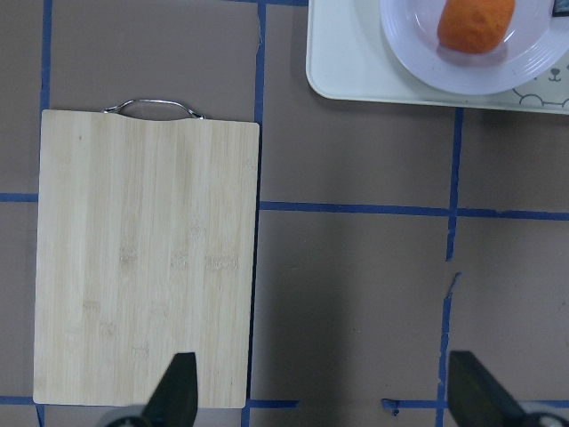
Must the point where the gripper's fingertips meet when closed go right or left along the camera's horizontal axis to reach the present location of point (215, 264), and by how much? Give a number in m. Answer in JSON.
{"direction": "left", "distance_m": 0.096}

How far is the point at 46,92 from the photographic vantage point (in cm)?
46.4

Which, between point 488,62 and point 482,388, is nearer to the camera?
point 482,388

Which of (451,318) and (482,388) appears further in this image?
(451,318)

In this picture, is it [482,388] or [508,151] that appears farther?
[508,151]

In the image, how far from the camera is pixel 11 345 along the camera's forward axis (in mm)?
474

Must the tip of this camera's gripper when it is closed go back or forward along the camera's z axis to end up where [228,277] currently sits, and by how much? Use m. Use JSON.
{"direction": "forward", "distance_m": 0.316}

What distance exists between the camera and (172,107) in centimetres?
47.3

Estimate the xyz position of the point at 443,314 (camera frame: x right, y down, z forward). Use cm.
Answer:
(19.0, 12.5, 50.4)

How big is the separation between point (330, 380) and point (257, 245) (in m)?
0.187

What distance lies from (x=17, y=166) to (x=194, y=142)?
0.203m

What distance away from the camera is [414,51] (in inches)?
18.95

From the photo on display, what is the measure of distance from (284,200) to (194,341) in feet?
0.636

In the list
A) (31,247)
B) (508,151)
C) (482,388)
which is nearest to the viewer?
(482,388)

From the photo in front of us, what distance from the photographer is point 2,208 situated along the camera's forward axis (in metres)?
0.466

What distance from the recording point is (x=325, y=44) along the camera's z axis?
477 mm

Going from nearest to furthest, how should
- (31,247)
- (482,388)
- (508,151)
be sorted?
(482,388) → (31,247) → (508,151)

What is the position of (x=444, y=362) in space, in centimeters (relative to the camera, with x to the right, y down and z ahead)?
(19.3, 18.5, 50.7)

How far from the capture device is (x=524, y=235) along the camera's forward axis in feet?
1.662

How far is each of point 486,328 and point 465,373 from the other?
16.96 inches

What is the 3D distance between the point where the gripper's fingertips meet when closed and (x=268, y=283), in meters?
0.333

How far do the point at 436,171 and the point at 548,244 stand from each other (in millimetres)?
170

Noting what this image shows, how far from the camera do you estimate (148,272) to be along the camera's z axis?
0.470 meters

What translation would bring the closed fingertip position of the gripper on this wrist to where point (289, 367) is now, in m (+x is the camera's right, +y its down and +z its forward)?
(-0.011, 0.129, 0.336)

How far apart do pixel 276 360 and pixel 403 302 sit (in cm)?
16.8

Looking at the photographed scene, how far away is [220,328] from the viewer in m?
0.479

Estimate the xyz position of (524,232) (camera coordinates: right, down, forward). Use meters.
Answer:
(0.292, 0.025, 0.506)
